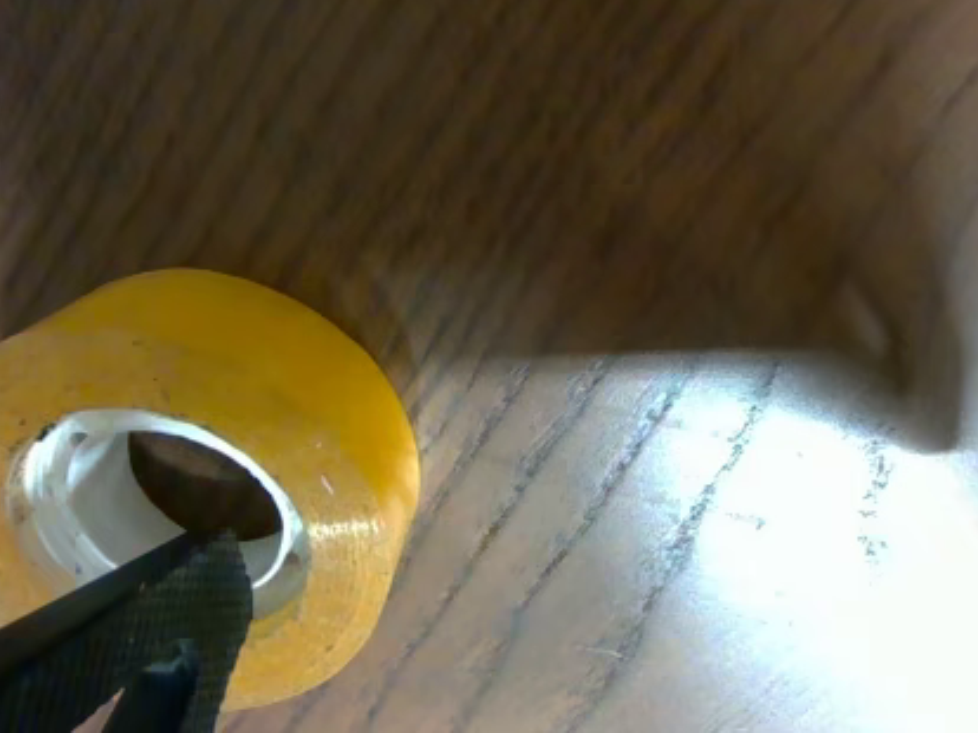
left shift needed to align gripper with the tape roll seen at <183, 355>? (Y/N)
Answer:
Y
